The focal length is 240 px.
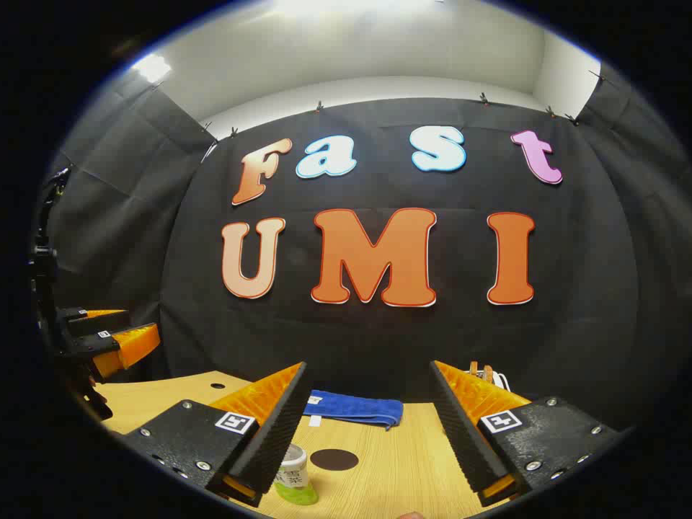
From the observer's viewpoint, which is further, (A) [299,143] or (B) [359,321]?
(A) [299,143]

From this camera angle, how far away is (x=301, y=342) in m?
0.627

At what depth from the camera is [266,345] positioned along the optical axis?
0.659 m

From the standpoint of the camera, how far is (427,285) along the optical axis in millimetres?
555

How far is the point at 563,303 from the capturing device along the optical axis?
415mm

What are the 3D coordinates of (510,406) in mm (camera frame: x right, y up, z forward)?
(74, -77, 64)

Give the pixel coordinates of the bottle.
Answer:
(294, 476)

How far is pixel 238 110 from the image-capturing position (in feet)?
3.943

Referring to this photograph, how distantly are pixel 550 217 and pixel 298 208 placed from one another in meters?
0.808

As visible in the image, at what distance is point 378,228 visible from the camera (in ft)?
2.081

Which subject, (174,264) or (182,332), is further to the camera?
(174,264)

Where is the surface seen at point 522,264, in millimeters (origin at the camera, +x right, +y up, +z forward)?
(464, -10, 483)

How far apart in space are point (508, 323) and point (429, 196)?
0.461 m

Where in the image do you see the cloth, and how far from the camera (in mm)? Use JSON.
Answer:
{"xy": [355, 409], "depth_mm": 465}

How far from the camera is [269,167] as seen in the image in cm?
85.9

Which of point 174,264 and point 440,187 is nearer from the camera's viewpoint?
point 440,187

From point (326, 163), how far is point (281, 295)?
54.1 cm

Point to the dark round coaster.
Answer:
[334,459]

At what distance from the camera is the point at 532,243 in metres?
0.485

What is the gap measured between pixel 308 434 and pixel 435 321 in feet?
1.464
